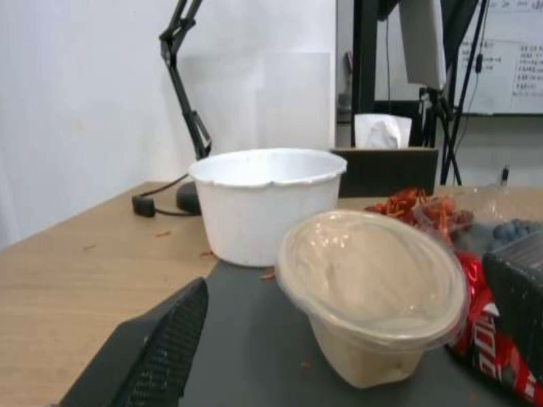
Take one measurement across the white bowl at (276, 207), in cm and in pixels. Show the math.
Real span ≈ 17.6 cm
Edge pixels: (202, 211), (335, 204)
Span in the image = √((335 - 202)² + (211 - 204)²) = 133 px
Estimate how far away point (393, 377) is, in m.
0.25
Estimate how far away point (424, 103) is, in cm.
211.2
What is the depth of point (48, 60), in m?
0.78
